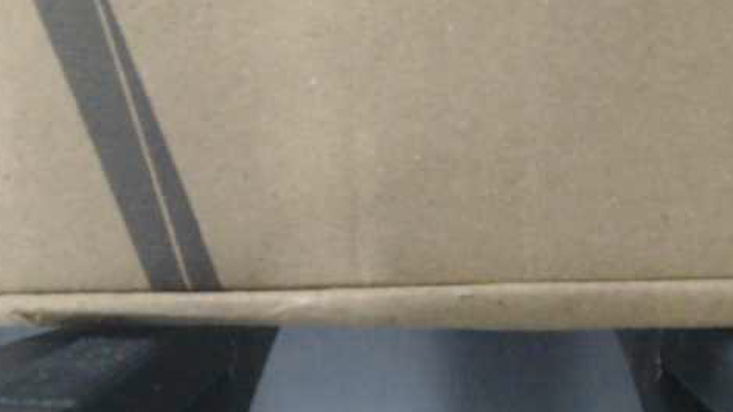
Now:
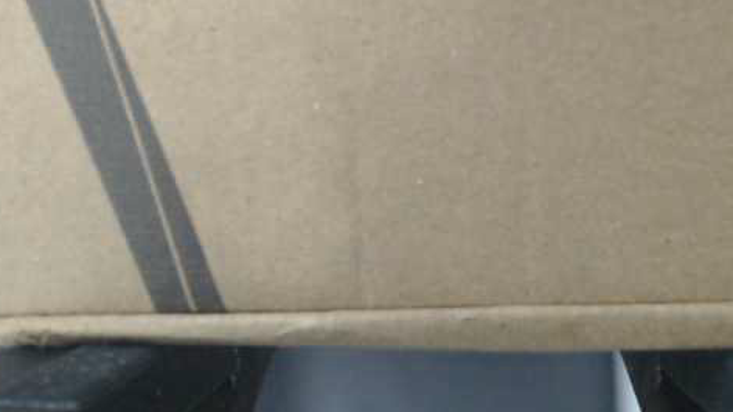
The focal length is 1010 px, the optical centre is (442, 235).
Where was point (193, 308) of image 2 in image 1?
moved
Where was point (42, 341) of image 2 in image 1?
moved
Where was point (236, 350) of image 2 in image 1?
on the gripper
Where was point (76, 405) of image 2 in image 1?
on the gripper
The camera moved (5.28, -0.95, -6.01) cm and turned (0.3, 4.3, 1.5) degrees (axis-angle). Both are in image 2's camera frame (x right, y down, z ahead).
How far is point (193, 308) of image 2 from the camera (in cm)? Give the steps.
In image 1: it moved, so can't triangulate
Depth ≈ 10.3 cm
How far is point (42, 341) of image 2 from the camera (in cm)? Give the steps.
In image 1: it moved, so can't triangulate
Depth ≈ 10.4 cm
